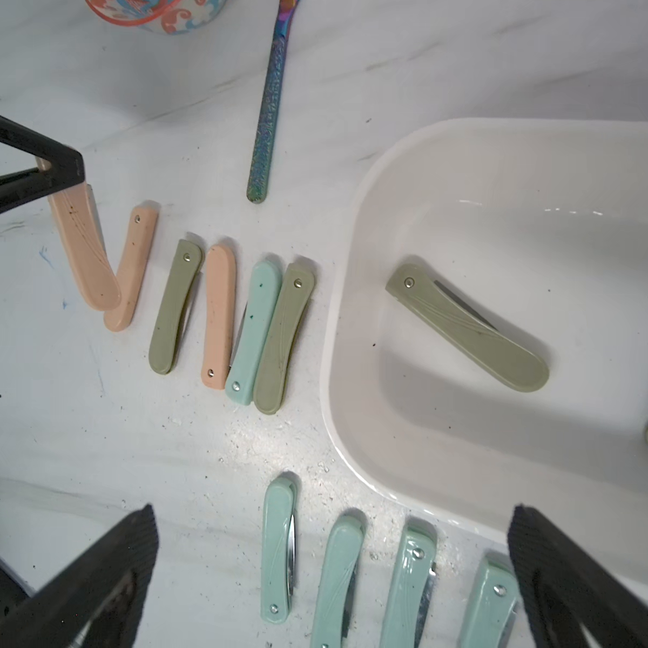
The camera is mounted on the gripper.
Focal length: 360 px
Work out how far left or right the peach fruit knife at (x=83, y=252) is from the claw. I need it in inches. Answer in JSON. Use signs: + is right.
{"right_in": -6.1}
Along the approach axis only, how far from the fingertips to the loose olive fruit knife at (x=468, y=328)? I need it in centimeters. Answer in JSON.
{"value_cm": 13.1}
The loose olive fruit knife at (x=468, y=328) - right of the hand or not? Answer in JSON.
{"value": true}
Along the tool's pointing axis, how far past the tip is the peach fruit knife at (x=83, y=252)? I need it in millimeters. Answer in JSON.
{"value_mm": 156}
